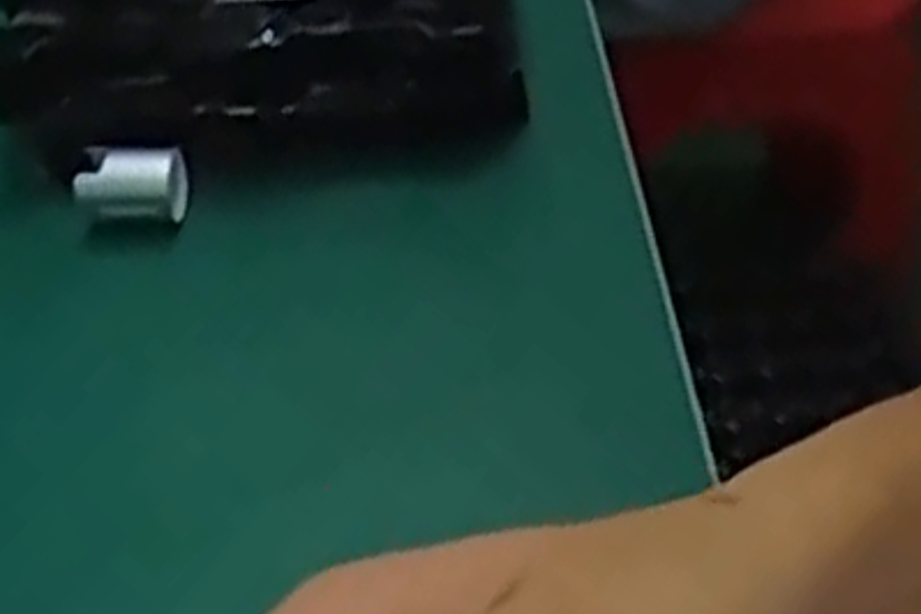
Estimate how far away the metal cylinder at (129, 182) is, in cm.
60.3
